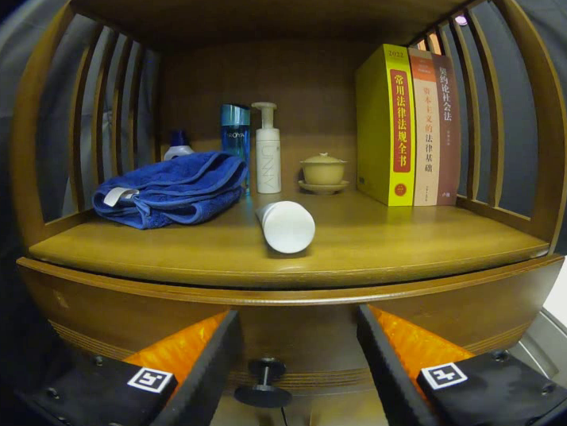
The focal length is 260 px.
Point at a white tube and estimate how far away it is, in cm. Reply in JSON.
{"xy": [286, 225], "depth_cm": 17.8}
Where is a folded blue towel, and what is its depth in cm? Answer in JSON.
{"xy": [171, 189], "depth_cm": 25.6}
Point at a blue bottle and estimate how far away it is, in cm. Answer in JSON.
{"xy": [235, 133], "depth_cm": 41.4}
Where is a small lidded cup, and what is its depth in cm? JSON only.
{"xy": [325, 171], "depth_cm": 42.0}
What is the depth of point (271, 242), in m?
0.178
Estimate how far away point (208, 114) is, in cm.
44.8
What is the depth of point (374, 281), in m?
0.155
